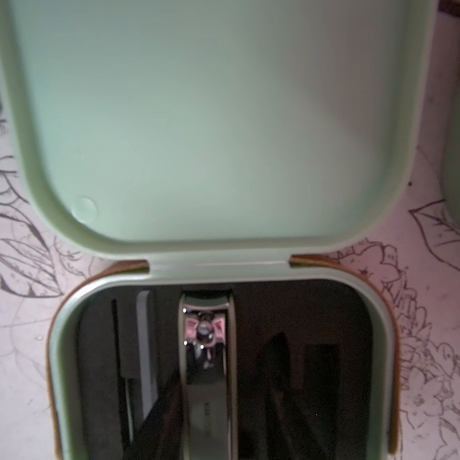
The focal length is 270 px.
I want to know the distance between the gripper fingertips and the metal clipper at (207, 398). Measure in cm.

About 1 centimeter straight-line.

